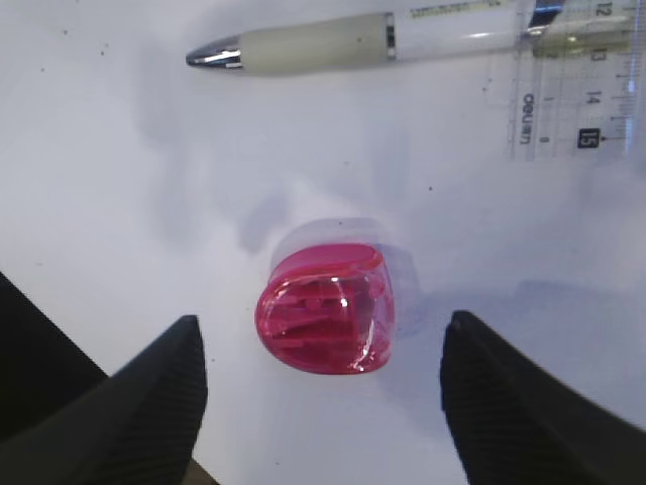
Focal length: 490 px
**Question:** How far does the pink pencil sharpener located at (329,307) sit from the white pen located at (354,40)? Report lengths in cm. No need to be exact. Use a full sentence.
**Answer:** Measured in 3D, the distance from the white pen located at (354,40) to the pink pencil sharpener located at (329,307) is 7 cm.

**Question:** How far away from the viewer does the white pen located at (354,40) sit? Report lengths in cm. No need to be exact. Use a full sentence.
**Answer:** Seen from the camera, the white pen located at (354,40) lies at a depth of 13 cm.

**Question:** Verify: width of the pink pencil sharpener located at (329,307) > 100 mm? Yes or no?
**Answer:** No.

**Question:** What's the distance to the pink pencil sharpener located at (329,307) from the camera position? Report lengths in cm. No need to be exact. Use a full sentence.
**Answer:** The range from the camera to the pink pencil sharpener located at (329,307) is 14 cm.

